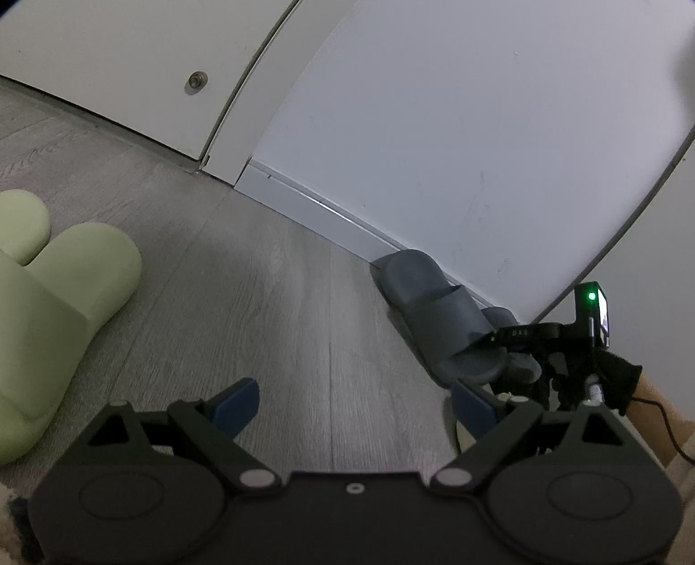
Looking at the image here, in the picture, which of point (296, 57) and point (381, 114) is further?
point (381, 114)

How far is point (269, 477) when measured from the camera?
0.06 metres

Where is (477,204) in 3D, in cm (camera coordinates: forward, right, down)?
(57.6, 23.8, -14.6)

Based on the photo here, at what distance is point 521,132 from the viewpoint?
494 mm

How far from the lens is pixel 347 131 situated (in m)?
0.50

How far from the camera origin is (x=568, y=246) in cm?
62.3

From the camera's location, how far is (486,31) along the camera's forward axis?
39.4cm

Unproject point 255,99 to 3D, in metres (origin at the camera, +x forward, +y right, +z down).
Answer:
(0.454, -0.144, -0.285)

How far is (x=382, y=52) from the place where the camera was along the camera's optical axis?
42.6cm

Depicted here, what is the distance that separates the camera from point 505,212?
23.04 inches

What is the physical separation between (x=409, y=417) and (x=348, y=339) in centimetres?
12.3

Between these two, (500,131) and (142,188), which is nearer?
(142,188)

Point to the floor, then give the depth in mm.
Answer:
[243, 284], 377 mm

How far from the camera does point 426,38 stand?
0.41m

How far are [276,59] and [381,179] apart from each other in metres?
0.27

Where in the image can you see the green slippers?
(46, 302)

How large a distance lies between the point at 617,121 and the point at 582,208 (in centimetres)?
21.4

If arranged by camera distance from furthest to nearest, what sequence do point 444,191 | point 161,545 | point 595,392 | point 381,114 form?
point 444,191 → point 381,114 → point 595,392 → point 161,545

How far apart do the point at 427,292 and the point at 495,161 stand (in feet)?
0.89
